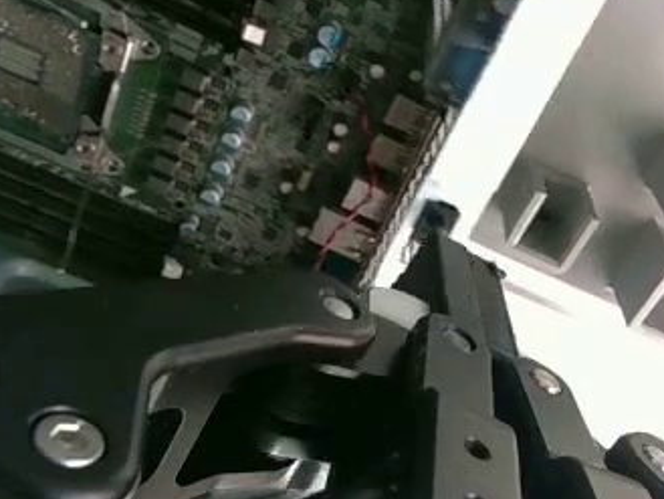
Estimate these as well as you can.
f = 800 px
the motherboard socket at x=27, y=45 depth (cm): 34.6
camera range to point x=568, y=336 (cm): 40.3
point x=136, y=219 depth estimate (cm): 37.8
